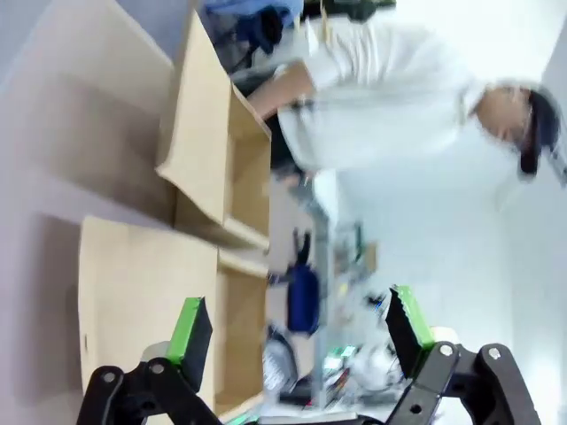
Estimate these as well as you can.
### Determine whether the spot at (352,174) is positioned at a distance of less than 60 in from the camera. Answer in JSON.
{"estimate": false}

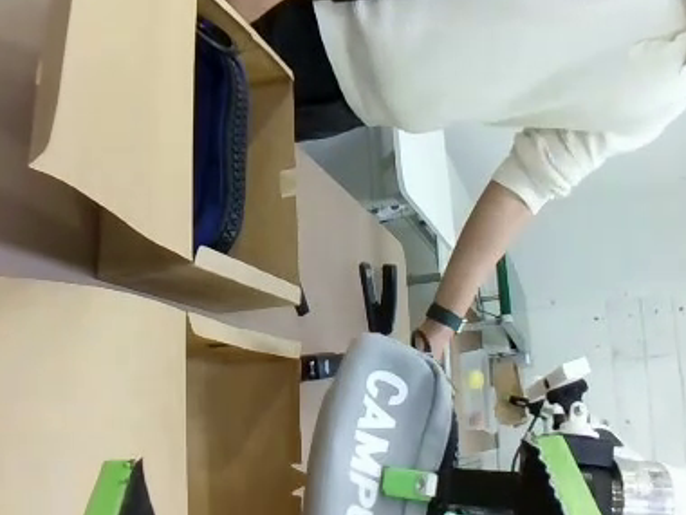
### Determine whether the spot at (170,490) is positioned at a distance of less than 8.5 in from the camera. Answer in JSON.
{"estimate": false}

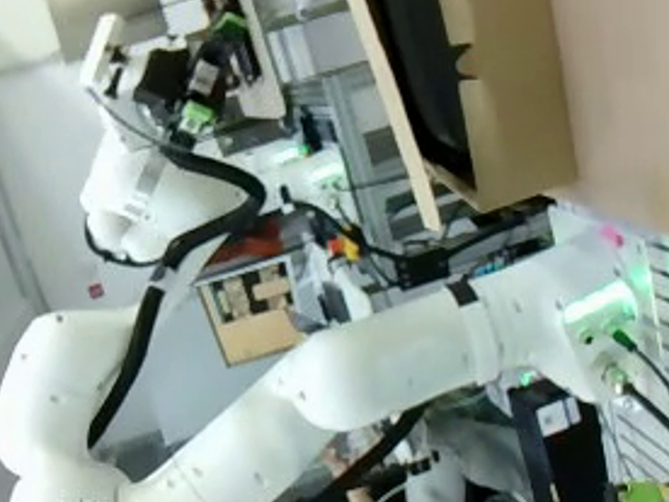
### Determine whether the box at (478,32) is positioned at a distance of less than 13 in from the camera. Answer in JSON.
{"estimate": false}

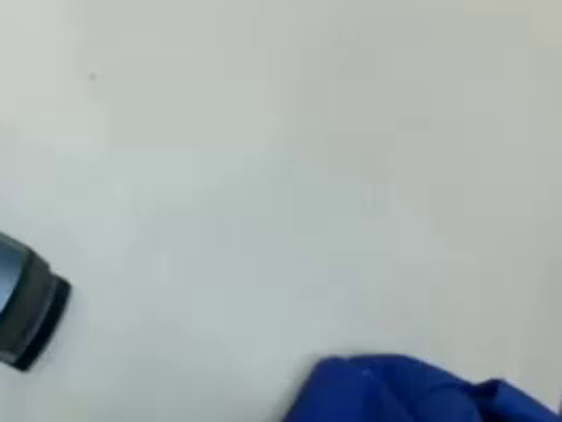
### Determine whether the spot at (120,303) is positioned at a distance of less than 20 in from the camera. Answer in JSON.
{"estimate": true}

